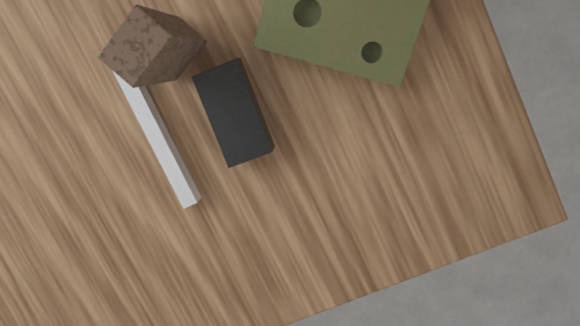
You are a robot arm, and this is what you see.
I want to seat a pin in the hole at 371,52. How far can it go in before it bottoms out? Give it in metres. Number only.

0.010

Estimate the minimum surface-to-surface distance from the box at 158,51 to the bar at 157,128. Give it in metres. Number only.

0.013

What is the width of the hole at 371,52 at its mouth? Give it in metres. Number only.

0.014

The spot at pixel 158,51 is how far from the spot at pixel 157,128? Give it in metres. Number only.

0.099

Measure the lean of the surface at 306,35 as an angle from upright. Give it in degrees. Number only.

90

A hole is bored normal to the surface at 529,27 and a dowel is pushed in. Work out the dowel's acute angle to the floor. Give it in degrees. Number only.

90

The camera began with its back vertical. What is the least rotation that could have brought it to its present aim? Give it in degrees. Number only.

78

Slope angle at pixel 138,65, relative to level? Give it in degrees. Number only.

1

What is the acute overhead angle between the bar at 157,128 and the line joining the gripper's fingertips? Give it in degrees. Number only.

64

